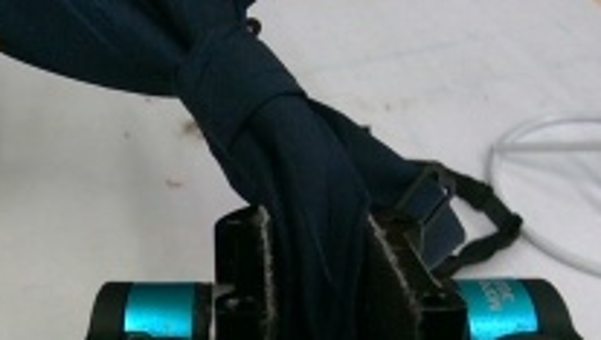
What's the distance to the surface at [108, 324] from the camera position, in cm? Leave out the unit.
7.7
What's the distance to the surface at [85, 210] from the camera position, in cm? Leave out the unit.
35.8
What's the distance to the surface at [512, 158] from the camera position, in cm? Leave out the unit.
38.7
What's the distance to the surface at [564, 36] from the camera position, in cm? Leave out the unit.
49.4
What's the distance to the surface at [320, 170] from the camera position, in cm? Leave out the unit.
9.7
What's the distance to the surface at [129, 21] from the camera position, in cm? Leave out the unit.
9.6
